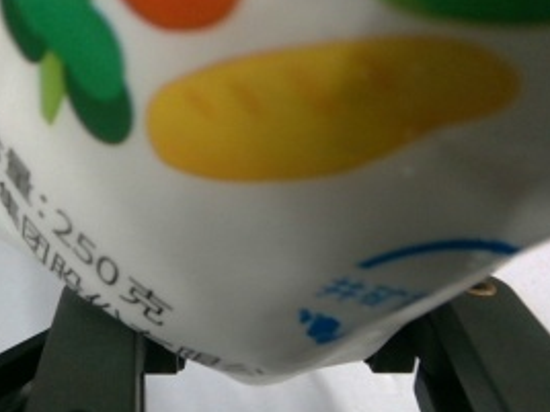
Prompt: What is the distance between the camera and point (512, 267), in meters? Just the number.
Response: 0.154

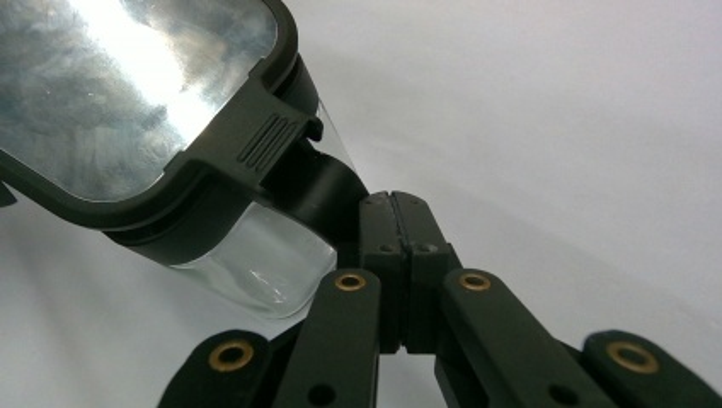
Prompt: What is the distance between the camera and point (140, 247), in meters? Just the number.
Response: 0.090

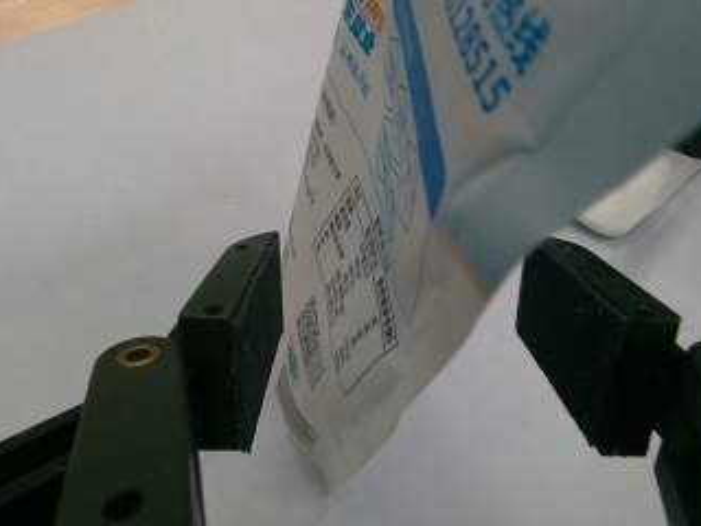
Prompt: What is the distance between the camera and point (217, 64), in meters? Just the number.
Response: 0.285

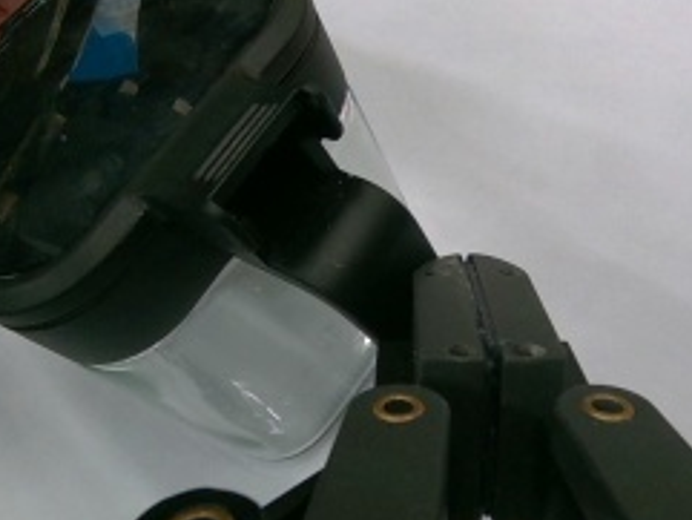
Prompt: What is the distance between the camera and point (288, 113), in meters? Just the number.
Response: 0.090

